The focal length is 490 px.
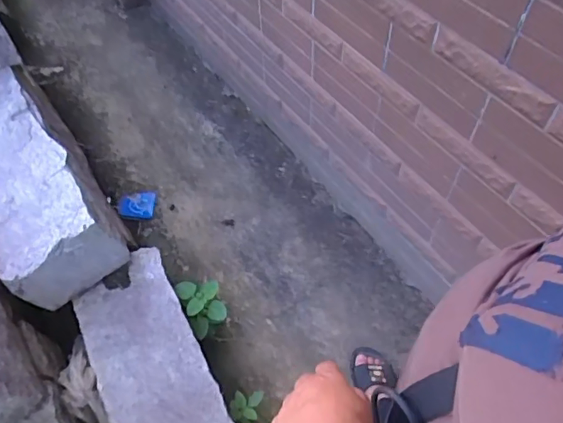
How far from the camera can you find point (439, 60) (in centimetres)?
82.6

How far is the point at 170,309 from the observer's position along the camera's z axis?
1.109m

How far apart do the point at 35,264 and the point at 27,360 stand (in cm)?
17.1

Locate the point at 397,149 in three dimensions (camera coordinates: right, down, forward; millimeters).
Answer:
(255, -137, 1051)

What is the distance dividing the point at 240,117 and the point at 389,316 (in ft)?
2.579

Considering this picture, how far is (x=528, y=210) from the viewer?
0.823m

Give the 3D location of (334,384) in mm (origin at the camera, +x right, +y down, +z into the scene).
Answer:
(43, 136, 402)

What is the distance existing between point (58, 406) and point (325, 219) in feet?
2.614

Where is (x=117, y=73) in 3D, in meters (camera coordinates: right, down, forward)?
(-0.580, -0.493, 1.737)

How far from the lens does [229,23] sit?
141.1cm

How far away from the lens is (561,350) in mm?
199

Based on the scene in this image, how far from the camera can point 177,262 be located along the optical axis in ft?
4.448

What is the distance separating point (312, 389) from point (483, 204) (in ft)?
2.191

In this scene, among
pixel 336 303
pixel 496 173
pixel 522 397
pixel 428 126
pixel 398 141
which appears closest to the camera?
pixel 522 397

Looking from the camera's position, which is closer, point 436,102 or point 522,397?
point 522,397

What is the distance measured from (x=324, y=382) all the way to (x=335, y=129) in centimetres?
91.4

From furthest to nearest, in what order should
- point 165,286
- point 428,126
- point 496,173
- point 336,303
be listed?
point 336,303
point 165,286
point 428,126
point 496,173

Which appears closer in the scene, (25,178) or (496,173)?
(496,173)

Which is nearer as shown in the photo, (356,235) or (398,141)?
(398,141)

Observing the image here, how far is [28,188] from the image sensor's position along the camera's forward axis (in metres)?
1.040

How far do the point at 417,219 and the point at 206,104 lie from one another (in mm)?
868

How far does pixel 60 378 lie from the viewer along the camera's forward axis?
105.5 cm

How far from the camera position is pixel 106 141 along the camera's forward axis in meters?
1.592
